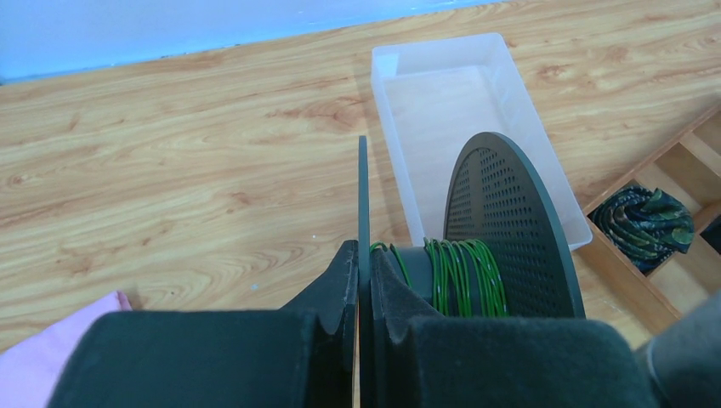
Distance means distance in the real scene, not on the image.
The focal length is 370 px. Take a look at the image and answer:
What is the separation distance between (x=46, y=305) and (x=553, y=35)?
0.738 metres

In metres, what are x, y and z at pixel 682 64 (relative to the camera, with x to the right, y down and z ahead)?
(0.470, -0.214, 0.541)

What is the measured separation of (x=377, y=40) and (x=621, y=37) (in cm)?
37.7

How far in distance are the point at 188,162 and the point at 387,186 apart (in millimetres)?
245

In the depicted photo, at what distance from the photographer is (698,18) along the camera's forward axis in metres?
0.580

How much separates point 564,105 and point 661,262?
0.237 meters

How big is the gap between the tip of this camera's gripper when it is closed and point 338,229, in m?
0.274

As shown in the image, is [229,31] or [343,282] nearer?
[343,282]

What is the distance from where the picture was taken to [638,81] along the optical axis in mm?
525

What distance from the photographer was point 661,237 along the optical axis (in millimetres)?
370

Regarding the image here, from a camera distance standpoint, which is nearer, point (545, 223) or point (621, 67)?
point (545, 223)

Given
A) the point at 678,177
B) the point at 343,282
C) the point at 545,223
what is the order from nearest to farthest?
the point at 343,282 < the point at 545,223 < the point at 678,177

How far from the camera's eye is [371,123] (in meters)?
0.480

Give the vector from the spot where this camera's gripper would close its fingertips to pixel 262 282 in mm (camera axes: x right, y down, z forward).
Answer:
(-112, 62, 246)

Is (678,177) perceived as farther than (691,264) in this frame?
Yes

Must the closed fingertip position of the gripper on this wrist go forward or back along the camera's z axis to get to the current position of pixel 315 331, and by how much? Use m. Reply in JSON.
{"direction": "back", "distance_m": 0.111}

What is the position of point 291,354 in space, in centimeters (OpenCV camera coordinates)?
(-0.7, 1.3, 3.3)

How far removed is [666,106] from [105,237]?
74.2 cm

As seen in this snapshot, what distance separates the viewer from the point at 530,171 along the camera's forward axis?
5.59 inches

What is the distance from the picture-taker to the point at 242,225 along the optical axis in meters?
0.419

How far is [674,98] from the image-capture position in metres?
0.515

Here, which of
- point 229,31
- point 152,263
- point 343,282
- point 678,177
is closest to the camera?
point 343,282

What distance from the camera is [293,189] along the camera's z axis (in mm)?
440

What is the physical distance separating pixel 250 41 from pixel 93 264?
354 mm

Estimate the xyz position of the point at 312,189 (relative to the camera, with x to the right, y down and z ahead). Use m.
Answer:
(-0.065, -0.021, 0.440)

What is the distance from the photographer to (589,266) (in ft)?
1.357

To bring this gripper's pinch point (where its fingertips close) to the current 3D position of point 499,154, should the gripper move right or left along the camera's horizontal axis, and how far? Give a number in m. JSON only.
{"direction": "right", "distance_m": 0.061}
